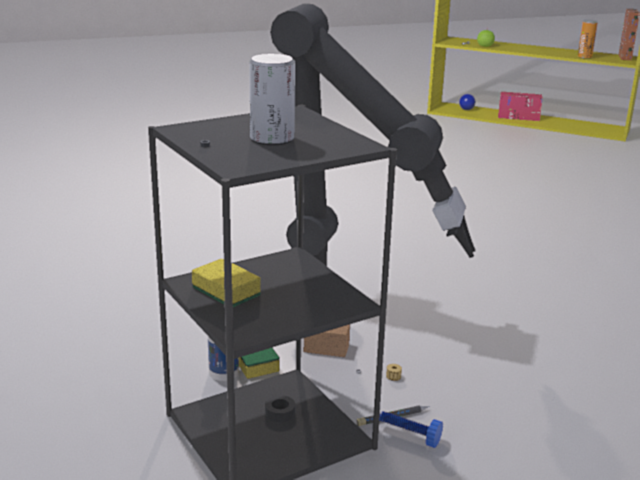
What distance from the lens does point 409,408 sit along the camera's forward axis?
1.55m

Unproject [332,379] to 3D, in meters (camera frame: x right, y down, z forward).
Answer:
(0.025, 0.274, 1.655)

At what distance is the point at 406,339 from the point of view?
1799 mm

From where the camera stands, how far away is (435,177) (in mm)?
1682

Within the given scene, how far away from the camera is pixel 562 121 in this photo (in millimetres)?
3288

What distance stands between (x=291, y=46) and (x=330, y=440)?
764mm

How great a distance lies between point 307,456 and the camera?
4.665 feet

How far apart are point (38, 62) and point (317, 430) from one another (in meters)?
3.12

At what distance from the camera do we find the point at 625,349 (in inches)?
70.17

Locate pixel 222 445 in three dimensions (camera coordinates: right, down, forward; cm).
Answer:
(-16.7, 35.2, 144.3)

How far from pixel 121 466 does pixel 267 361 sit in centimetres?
36.2

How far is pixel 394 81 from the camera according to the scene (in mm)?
3855

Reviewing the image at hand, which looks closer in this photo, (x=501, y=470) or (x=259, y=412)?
(x=501, y=470)

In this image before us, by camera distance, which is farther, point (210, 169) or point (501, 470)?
point (501, 470)

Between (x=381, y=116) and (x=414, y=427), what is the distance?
599mm

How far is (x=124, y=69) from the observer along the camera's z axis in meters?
3.95

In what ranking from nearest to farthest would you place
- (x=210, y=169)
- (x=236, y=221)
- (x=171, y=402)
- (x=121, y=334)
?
(x=210, y=169) → (x=171, y=402) → (x=121, y=334) → (x=236, y=221)
